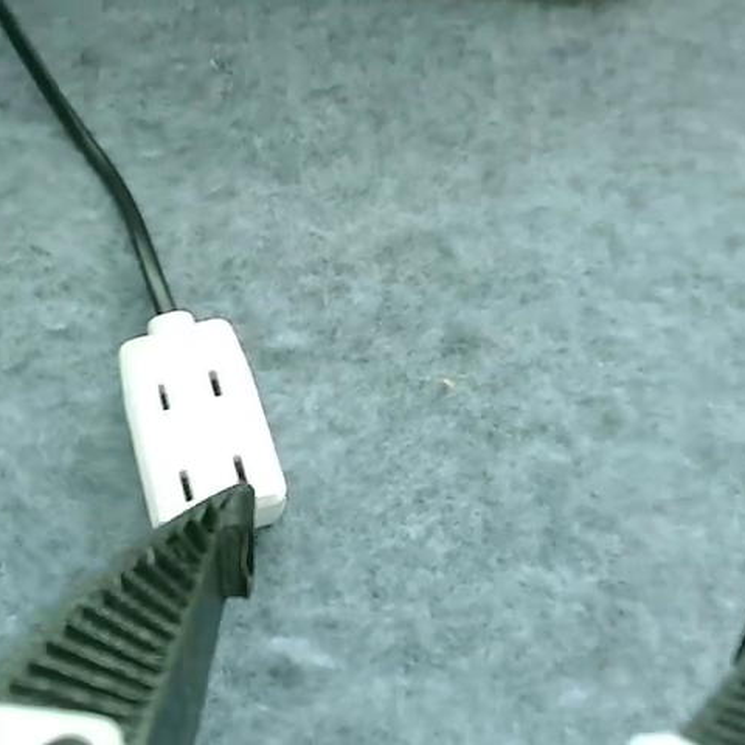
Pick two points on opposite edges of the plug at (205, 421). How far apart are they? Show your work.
True size ≈ 3.0 cm
Endpoints: (132, 438), (263, 408)
Size in pixels = √((263 − 132)² + (438 − 408)²) = 134 px
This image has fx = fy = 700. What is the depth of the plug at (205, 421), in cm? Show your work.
Depth = focal length × true size ÷ size in pixels = 700 × 3.0 ÷ 134 = 15.7 cm
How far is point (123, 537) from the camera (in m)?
0.165
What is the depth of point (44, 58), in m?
0.233
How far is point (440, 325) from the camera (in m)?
0.191
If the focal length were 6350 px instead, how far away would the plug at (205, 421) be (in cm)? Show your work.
Depth = focal length × true size ÷ size in pixels = 6350 × 3.0 ÷ 134 = 142.2 cm
